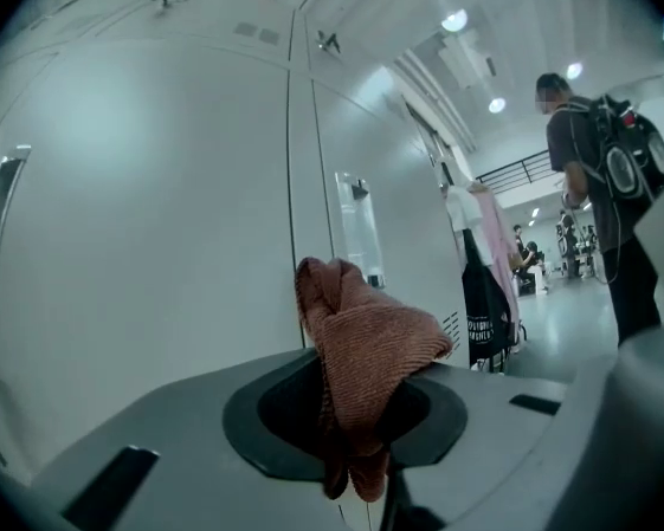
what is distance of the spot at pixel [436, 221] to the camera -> About 10.4 in
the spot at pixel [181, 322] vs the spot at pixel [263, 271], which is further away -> The spot at pixel [263, 271]
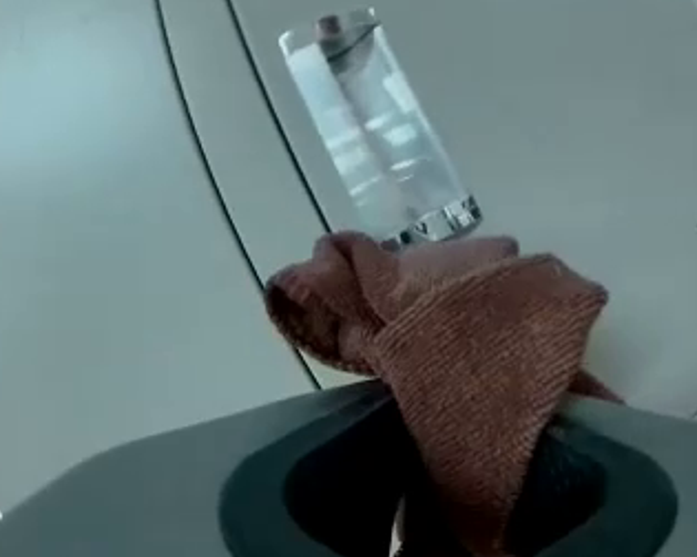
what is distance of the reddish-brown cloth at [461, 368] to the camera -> About 2.9 in
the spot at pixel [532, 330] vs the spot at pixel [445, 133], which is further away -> The spot at pixel [445, 133]
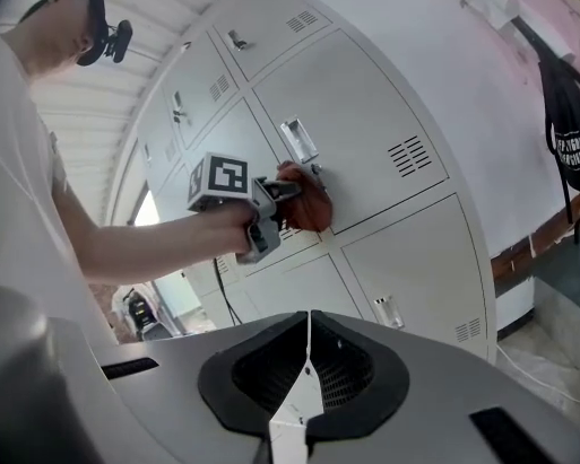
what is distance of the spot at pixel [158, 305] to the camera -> About 95.5 in
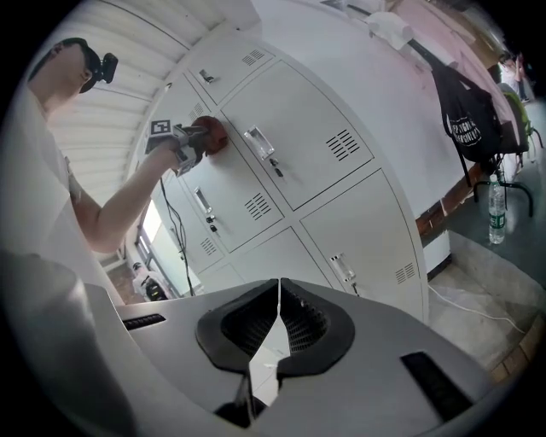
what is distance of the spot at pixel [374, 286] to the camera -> About 13.2 in
